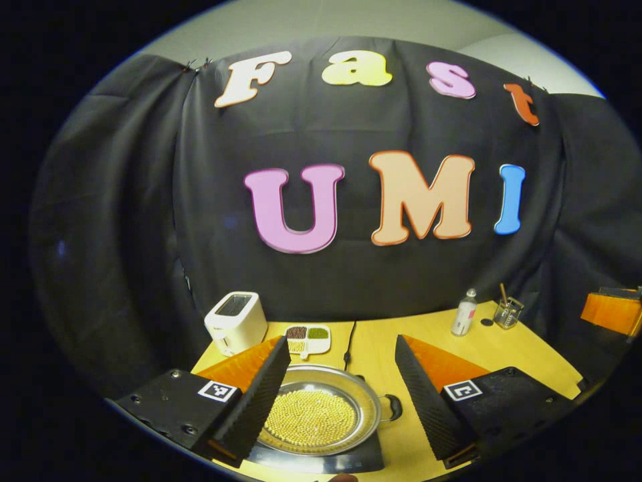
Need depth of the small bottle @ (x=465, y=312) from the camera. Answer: 49.1 centimetres
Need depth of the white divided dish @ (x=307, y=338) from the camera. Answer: 61.4 centimetres
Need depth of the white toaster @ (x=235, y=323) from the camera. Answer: 50.9 centimetres
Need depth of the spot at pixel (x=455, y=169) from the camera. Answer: 51.3 centimetres
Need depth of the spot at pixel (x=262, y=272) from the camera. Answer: 69.2 centimetres
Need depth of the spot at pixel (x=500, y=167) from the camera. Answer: 48.5 centimetres
